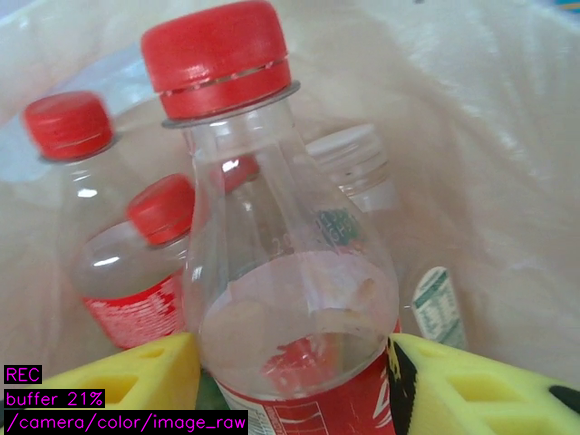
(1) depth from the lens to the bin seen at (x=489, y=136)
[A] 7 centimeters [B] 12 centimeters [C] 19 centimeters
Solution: B
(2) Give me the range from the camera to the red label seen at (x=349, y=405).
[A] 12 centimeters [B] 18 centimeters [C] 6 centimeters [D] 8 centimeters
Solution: D
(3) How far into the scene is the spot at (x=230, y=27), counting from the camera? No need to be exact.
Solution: 6 centimeters
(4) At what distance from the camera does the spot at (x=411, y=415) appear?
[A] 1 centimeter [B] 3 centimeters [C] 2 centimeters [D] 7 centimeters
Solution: D
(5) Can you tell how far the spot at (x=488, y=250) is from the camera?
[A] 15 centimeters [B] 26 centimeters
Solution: A
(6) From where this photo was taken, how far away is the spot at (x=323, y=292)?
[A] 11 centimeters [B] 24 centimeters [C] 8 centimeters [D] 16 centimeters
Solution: C
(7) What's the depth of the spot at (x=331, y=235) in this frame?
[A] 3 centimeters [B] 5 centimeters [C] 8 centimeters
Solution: C
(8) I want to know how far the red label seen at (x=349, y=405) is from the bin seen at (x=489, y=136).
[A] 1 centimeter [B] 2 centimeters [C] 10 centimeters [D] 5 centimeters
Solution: C
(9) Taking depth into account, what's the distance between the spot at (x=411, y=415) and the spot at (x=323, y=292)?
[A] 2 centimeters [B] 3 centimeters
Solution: B
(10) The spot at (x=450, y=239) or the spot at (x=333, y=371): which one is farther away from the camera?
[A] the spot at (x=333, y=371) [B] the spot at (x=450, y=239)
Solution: B
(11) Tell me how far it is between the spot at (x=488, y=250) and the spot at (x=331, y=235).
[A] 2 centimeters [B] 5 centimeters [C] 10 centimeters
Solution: C
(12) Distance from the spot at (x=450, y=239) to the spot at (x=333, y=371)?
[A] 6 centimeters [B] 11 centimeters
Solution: B
